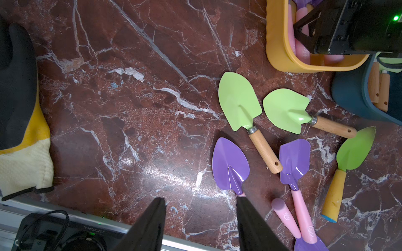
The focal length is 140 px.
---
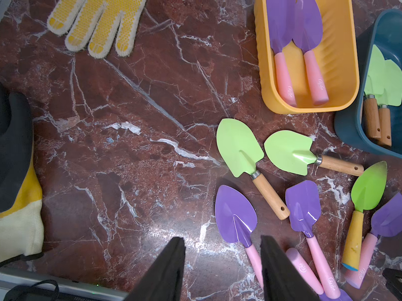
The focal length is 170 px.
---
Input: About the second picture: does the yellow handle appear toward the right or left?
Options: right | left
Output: right
